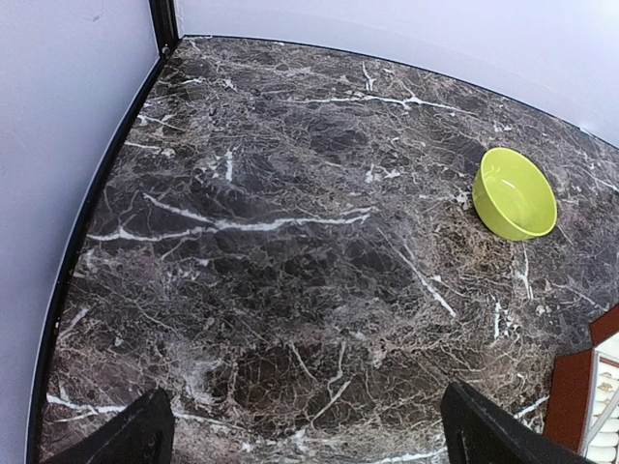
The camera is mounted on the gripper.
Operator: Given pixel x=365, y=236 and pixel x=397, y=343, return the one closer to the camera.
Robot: Pixel x=397, y=343.
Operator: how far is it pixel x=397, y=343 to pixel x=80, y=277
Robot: 0.297 m.
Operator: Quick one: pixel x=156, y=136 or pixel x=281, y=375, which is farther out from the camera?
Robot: Pixel x=156, y=136.
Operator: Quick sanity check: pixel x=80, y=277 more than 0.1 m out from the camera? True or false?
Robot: True.
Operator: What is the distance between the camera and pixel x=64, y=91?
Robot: 0.264 m.
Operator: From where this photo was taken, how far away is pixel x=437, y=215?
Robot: 0.339 m.
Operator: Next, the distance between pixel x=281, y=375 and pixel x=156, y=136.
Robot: 0.285 m.
